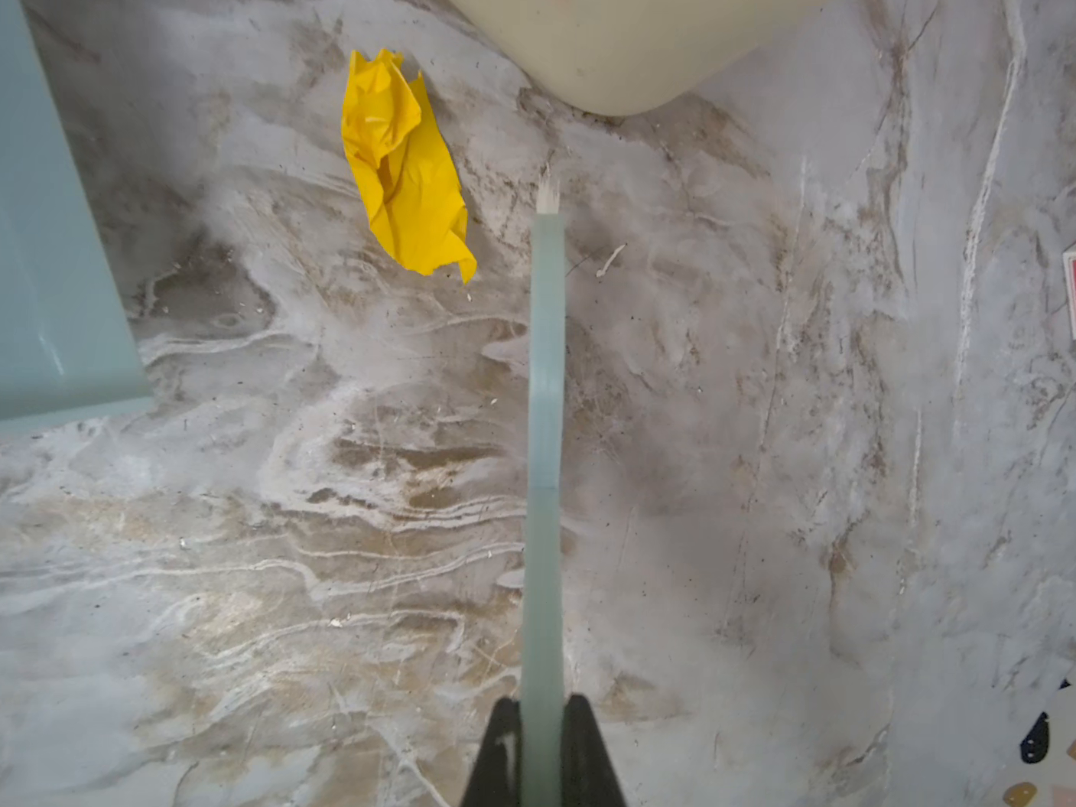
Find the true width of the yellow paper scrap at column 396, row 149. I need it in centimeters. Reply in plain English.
For the yellow paper scrap at column 396, row 149, the width is 3.6 centimeters.
